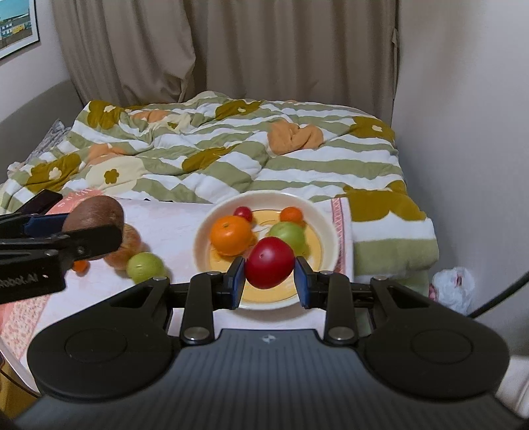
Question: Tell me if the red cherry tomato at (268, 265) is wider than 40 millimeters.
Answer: no

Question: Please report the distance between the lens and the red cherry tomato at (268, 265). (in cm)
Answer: approx. 13.1 centimeters

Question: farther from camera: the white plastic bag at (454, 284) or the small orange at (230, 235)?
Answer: the white plastic bag

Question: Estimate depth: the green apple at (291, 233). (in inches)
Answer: approx. 12.2 inches

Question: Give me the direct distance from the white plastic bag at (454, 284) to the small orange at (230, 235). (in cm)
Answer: approx. 63.8 centimeters

